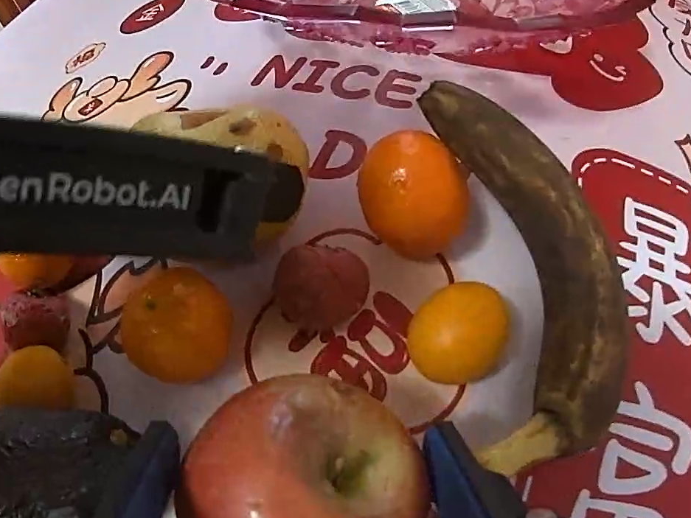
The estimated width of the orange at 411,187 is 4.3 cm.
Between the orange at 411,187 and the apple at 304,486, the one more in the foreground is the apple.
